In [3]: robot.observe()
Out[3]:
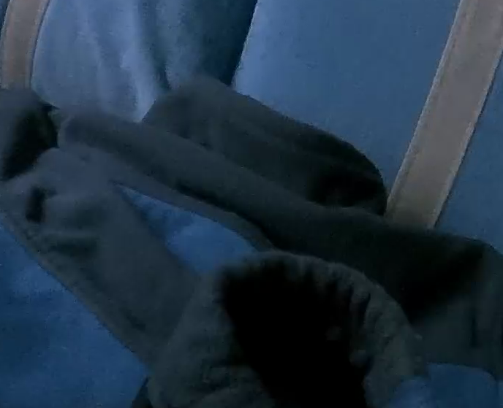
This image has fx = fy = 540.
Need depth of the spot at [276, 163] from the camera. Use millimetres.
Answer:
363 mm.
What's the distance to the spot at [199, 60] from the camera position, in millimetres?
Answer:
459 mm.
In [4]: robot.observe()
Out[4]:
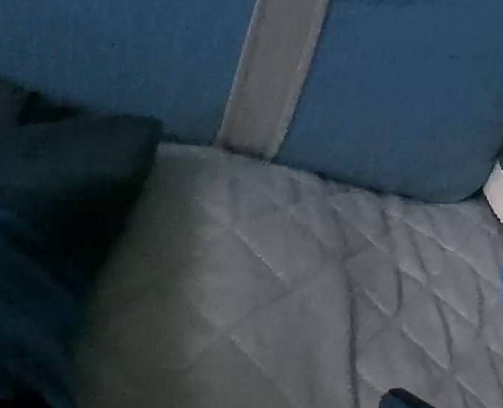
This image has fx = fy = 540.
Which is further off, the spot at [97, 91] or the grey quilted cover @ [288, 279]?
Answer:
The spot at [97, 91].
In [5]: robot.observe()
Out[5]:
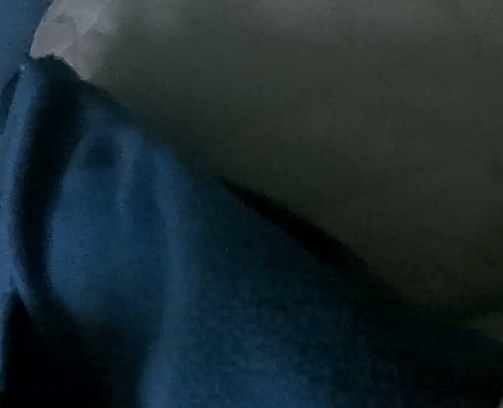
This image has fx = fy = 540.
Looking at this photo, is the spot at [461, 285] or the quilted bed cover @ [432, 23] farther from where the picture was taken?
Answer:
The quilted bed cover @ [432, 23].
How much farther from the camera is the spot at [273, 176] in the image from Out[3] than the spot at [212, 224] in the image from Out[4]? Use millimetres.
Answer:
86 mm.
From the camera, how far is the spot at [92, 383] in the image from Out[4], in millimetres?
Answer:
195 mm.
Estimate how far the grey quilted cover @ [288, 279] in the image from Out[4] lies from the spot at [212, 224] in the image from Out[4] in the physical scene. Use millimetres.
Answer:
48 mm.
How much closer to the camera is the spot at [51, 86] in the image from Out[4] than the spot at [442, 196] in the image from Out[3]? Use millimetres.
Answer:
103 mm.
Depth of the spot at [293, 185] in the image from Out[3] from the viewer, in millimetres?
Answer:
358 mm.
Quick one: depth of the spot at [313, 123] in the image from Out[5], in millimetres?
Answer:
215 mm.
